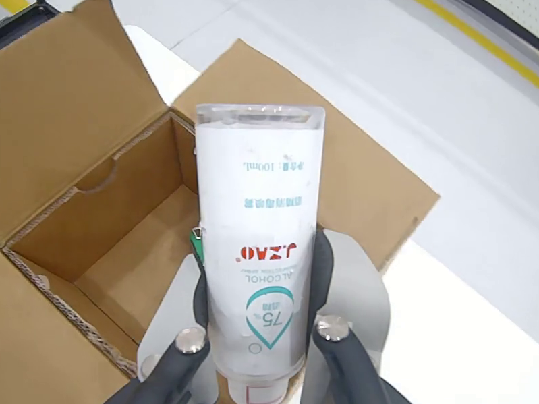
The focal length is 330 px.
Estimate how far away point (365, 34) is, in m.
1.677
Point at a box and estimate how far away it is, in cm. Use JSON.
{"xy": [51, 209], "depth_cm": 32.1}
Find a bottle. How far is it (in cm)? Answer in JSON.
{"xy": [258, 224], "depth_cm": 9.7}
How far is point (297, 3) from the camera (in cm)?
167.4
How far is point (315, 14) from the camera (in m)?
1.667
